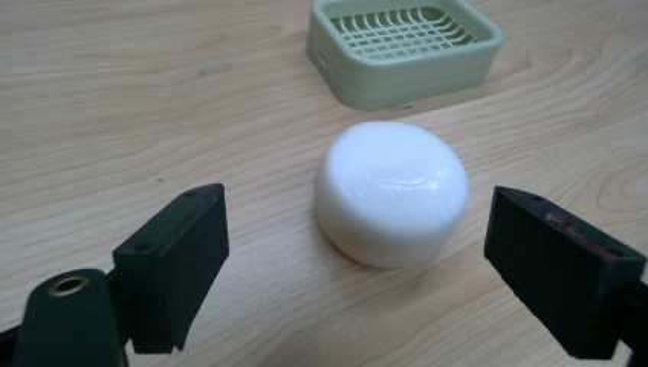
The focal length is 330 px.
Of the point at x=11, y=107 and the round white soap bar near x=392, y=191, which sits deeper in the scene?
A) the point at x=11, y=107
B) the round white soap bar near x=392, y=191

A) the point at x=11, y=107

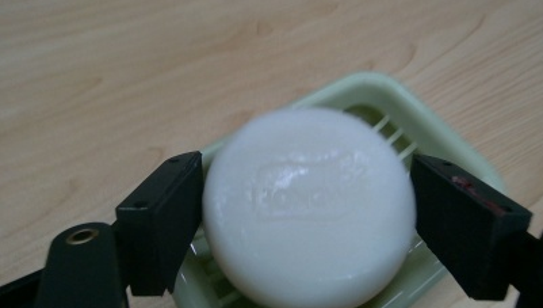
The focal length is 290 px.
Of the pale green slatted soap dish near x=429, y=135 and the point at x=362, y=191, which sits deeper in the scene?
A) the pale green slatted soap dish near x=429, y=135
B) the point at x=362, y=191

A) the pale green slatted soap dish near x=429, y=135

